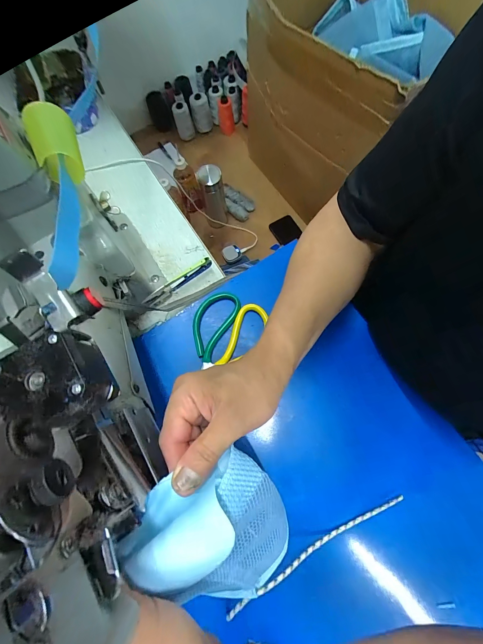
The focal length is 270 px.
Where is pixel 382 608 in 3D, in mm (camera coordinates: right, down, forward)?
(299, 606, 569)

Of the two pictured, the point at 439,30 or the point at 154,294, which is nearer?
the point at 154,294

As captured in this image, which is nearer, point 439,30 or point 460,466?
point 460,466

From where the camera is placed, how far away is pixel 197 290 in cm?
43.4

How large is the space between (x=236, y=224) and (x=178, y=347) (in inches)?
25.82

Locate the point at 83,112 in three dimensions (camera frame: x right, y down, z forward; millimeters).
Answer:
(-296, -391, 501)

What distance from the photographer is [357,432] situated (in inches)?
15.97

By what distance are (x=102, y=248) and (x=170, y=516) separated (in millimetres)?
257

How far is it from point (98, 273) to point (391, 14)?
2.950 ft

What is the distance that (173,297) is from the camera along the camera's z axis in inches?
16.81

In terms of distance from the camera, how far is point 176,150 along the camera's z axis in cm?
106.9

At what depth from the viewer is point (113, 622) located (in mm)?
108

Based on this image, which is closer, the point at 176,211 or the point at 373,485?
the point at 373,485

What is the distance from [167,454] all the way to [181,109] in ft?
3.504

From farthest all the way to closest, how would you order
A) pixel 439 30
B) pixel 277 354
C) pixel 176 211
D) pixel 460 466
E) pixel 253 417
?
1. pixel 439 30
2. pixel 176 211
3. pixel 460 466
4. pixel 277 354
5. pixel 253 417

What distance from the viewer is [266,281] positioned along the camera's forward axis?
0.395 m

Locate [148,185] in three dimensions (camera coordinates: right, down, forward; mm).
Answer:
(-169, -249, 489)

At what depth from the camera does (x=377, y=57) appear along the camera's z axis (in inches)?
25.60

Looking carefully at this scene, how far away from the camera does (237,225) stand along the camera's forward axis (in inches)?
36.38

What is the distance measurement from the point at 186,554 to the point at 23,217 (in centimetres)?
28.8

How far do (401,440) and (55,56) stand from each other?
90.7cm

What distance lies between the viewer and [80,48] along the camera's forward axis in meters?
0.580

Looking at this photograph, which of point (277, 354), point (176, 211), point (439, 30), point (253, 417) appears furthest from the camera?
point (439, 30)
